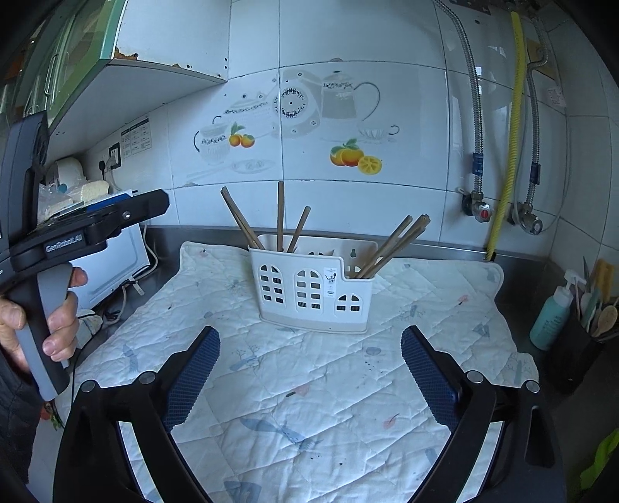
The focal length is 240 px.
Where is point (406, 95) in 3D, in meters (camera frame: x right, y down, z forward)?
(0.179, -0.309, 0.332)

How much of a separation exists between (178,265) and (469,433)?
741 millimetres

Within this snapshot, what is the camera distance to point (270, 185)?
48.6 centimetres

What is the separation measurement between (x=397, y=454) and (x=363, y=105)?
536mm

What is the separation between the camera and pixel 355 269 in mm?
393

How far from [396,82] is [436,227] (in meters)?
0.297

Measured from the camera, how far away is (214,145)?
473 millimetres

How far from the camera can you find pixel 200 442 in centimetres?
20.4

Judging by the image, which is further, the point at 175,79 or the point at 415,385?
the point at 175,79

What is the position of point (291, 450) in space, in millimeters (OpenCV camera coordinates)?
(-19, 212, 208)

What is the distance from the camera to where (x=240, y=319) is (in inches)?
16.47

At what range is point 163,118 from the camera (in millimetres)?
465

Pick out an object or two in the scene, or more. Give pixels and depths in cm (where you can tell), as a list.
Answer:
- teal bottle (551,317)
- white slotted utensil caddy (313,290): 35.8 cm
- quilted mat (310,372): 31.4 cm

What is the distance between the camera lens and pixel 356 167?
0.423 m

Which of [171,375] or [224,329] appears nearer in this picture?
[171,375]

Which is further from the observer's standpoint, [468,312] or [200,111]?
[200,111]

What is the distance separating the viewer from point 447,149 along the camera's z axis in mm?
355

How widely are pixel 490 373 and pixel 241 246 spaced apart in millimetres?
562
